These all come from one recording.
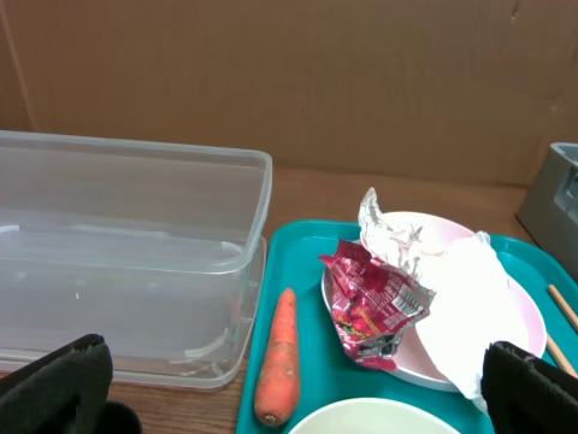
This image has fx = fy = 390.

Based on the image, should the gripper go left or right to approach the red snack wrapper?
right
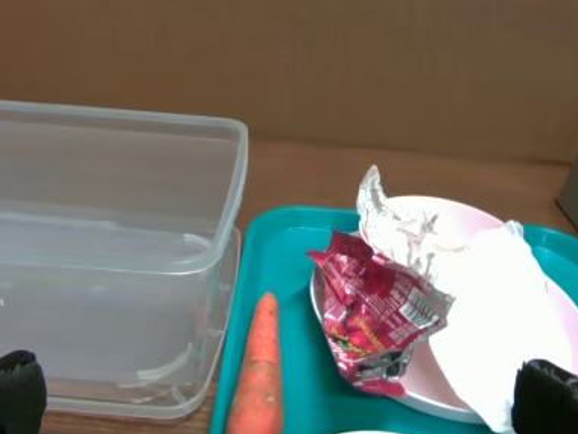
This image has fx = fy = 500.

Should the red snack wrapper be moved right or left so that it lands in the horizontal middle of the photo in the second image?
left
